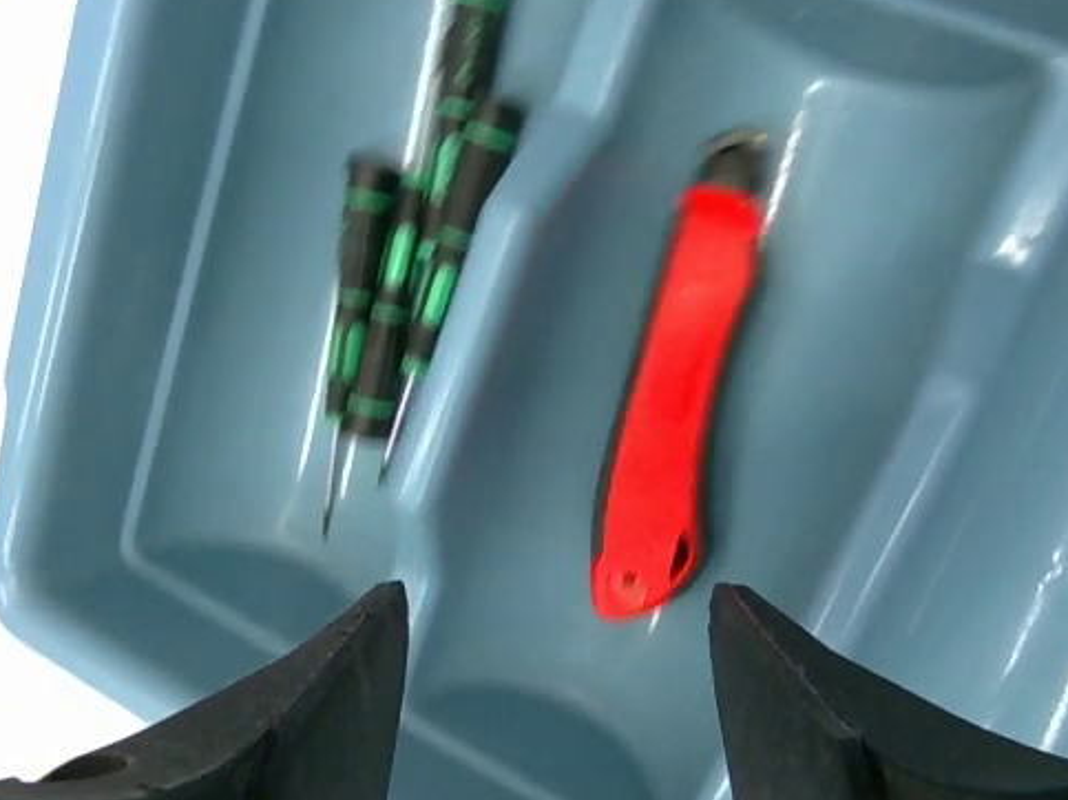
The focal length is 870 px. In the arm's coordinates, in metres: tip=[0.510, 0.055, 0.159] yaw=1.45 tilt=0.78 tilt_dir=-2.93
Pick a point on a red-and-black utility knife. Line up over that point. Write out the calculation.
Red-and-black utility knife: pixel (651, 485)
Where the gripper would land: (689, 493)
Gap right in the picture ≈ -0.012 m
Gap up in the picture ≈ 0.003 m
Picture right, in the arm's axes = (cos(yaw), sin(yaw)) = (cos(1.45), sin(1.45)) = (0.121, 0.993)
Picture up, in the arm's axes = (-sin(yaw), cos(yaw)) = (-0.993, 0.121)
Move = gap right × picture right + gap up × picture up = -0.012 × (0.121, 0.993) + 0.003 × (-0.993, 0.121) = (-0.004, -0.012) m
New position = tip + move = (0.510, 0.055) + (-0.004, -0.012) = (0.506, 0.043) m
Distance to move = √((-0.004)² + (-0.012)²) = 0.013 m
Already lined up (within 0.02 m)? 0.013 < 0.02, so yes
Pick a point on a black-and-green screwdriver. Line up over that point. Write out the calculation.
Black-and-green screwdriver: pixel (370, 193)
Where the gripper would land: (689, 493)
Gap right in the picture ≈ -0.113 m
Gap up in the picture ≈ 0.101 m
Picture right, in the arm's axes = (cos(yaw), sin(yaw)) = (cos(1.45), sin(1.45)) = (0.121, 0.993)
Picture up, in the arm's axes = (-sin(yaw), cos(yaw)) = (-0.993, 0.121)
Move = gap right × picture right + gap up × picture up = -0.113 × (0.121, 0.993) + 0.101 × (-0.993, 0.121) = (-0.114, -0.100) m
New position = tip + move = (0.510, 0.055) + (-0.114, -0.100) = (0.396, -0.045) m
Distance to move = √((-0.114)² + (-0.100)²) = 0.152 m
Already lined up (within 0.02 m)? 0.152 ≥ 0.02, so no
